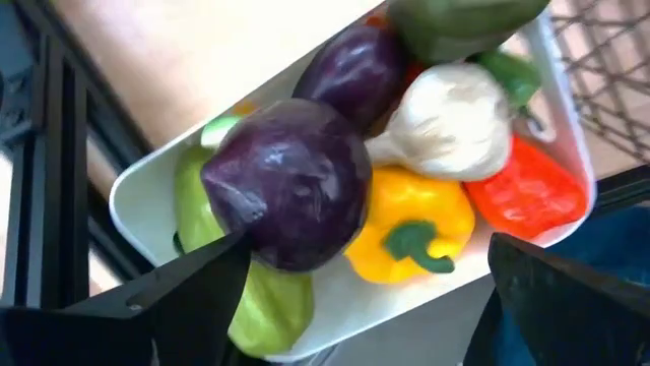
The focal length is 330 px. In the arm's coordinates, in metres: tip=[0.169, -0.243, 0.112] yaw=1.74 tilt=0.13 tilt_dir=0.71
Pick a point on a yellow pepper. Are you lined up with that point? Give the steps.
Yellow pepper: pixel (407, 245)
Spot straight below the gripper: (357, 238)
Gap right in the picture ≈ 0.030 m
Gap up in the picture ≈ -0.030 m
Picture right, in the arm's axes = (cos(yaw), sin(yaw)) = (cos(1.74), sin(1.74)) = (-0.168, 0.986)
Picture up, in the arm's axes = (-sin(yaw), cos(yaw)) = (-0.986, -0.168)
Move = gap right × picture right + gap up × picture up = 0.030 × (-0.168, 0.986) + (-0.030) × (-0.986, -0.168) = (0.025, 0.035) m
New position = tip + move = (0.169, -0.243) + (0.025, 0.035) = (0.194, -0.208) m
Length of the move = √(0.025² + 0.035²) = 0.043 m
Lined up (within 0.02 m)? 0.043 ≥ 0.02, so no
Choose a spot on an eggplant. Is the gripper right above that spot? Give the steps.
Eggplant: pixel (285, 174)
Spot straight below the gripper: (357, 238)
Gap right in the picture ≈ -0.022 m
Gap up in the picture ≈ 0.025 m
Picture right, in the arm's axes = (cos(yaw), sin(yaw)) = (cos(1.74), sin(1.74)) = (-0.168, 0.986)
Picture up, in the arm's axes = (-sin(yaw), cos(yaw)) = (-0.986, -0.168)
Move = gap right × picture right + gap up × picture up = -0.022 × (-0.168, 0.986) + 0.025 × (-0.986, -0.168) = (-0.021, -0.026) m
New position = tip + move = (0.169, -0.243) + (-0.021, -0.026) = (0.148, -0.269) m
Length of the move = √((-0.021)² + (-0.026)²) = 0.033 m
Lined up (within 0.02 m)? 0.033 ≥ 0.02, so no
